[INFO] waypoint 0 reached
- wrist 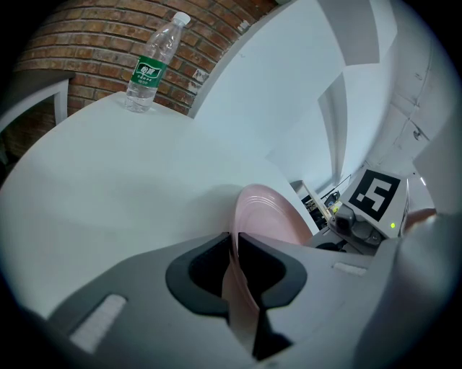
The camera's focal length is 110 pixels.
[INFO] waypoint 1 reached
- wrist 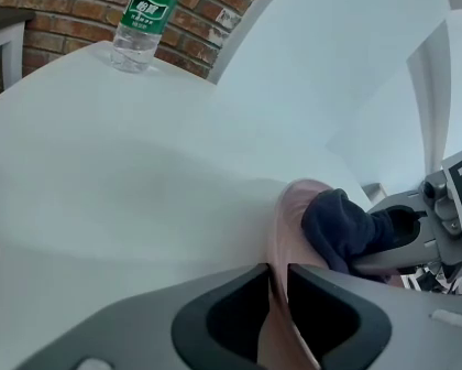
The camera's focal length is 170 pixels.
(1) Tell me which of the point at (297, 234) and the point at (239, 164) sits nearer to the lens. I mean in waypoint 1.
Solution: The point at (297, 234).
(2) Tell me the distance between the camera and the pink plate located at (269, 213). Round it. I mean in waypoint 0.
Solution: 9 inches.
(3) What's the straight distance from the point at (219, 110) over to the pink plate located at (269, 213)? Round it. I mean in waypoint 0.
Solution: 14 inches.
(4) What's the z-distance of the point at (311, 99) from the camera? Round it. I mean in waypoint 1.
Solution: 16 inches.
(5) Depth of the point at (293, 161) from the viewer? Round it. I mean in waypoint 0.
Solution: 43 inches.
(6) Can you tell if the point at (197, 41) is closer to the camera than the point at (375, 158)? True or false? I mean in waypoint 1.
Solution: True.
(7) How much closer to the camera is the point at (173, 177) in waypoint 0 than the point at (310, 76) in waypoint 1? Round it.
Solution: 8 inches.
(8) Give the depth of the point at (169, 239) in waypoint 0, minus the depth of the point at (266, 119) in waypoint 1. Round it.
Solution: -12 inches.
